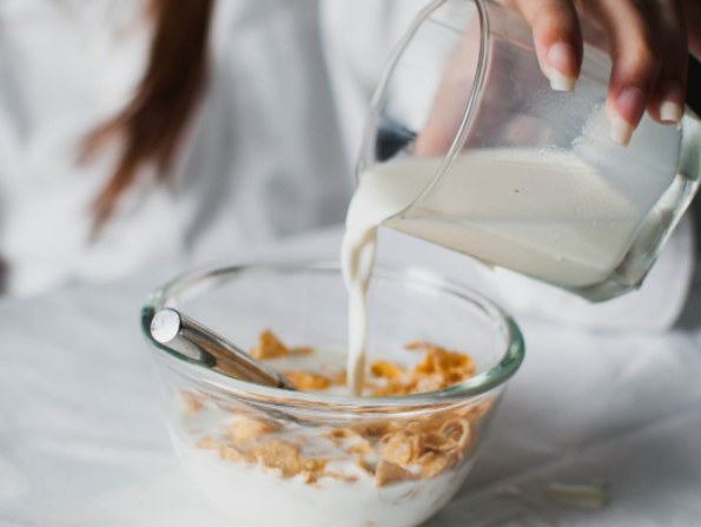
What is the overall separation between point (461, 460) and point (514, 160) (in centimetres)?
14

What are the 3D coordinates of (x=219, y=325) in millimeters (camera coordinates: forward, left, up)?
(578, 77, -37)

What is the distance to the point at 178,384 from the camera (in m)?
0.47

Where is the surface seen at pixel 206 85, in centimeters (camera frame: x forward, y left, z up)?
(99, 14, 18)

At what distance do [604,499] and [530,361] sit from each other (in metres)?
0.16

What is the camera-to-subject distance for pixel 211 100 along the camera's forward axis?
100cm

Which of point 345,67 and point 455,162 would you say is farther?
point 345,67

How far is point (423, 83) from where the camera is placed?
0.55 meters

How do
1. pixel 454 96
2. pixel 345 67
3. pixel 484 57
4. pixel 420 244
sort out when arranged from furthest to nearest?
pixel 345 67
pixel 420 244
pixel 454 96
pixel 484 57

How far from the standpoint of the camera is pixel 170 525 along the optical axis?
0.48 meters

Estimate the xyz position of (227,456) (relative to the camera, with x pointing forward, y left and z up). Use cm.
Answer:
(45, 6, -9)

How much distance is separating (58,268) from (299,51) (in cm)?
34

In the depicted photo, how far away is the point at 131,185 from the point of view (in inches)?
37.8

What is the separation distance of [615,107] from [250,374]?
0.21 metres

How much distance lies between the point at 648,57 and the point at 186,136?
1.93ft

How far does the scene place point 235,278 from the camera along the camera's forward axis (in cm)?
58

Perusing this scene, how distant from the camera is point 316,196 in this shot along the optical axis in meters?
1.09

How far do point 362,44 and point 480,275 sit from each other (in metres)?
0.29

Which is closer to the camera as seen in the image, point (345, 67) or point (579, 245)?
point (579, 245)

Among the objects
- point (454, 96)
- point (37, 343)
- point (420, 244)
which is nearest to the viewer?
point (454, 96)

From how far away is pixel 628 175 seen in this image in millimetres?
489

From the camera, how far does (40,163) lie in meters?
0.96

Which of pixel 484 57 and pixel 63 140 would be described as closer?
pixel 484 57
